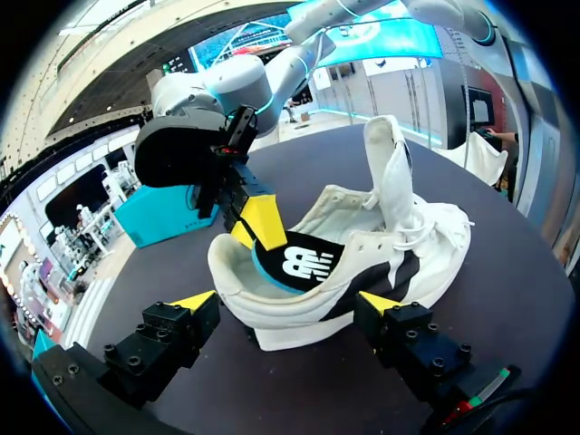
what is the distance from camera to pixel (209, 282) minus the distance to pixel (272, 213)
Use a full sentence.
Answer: Along the optical axis, pixel (209, 282) lies beyond pixel (272, 213) by 5.3 inches.
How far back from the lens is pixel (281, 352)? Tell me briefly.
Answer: Pixel (281, 352) appears at a camera distance of 6.5 inches.
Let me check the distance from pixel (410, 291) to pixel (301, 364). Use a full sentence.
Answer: The vector from pixel (410, 291) to pixel (301, 364) has a length of 4.8 inches.
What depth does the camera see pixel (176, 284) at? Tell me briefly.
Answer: Pixel (176, 284) has a depth from the camera of 11.4 inches.
